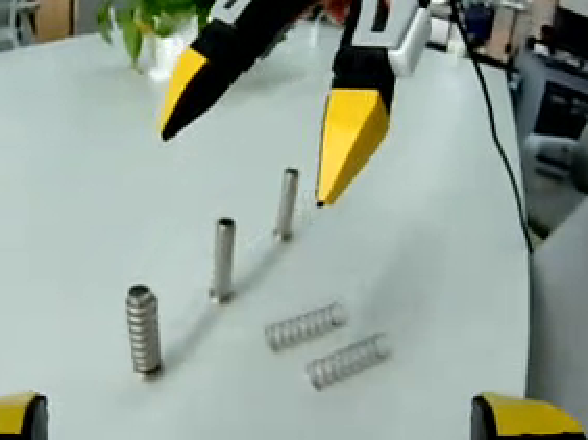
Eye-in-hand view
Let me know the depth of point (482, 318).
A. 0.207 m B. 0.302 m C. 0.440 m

B. 0.302 m

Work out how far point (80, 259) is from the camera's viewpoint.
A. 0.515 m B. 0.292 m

B. 0.292 m

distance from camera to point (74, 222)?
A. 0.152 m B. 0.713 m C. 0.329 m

C. 0.329 m

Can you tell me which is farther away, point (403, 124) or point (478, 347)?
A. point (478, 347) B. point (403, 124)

B. point (403, 124)

